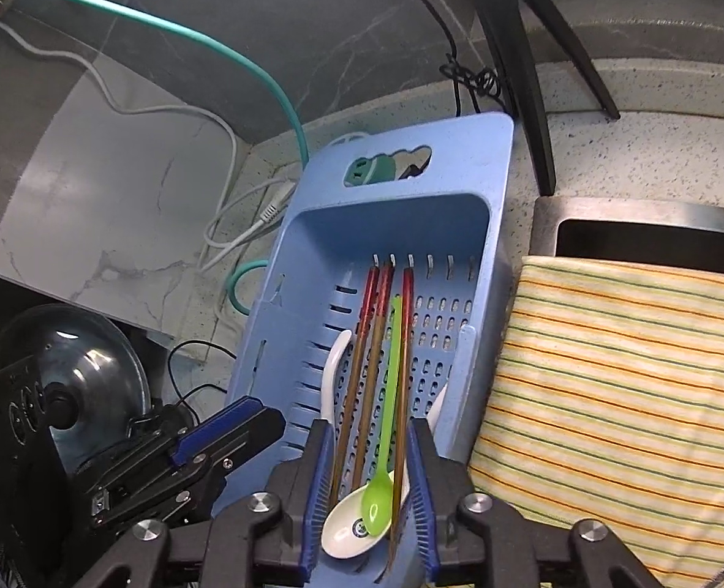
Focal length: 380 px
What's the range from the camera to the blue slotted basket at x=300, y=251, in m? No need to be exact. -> Somewhere near 0.31 metres.
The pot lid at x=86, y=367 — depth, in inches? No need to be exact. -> Roughly 18 inches from the viewpoint.
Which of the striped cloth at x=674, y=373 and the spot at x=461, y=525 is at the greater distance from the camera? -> The striped cloth at x=674, y=373 sits farther back.
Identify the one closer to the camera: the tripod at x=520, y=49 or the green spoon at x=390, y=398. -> The tripod is the nearer one.
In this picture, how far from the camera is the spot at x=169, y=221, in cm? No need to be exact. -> The spot at x=169, y=221 sits about 44 centimetres away.
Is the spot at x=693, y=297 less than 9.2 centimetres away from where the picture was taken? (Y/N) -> N.
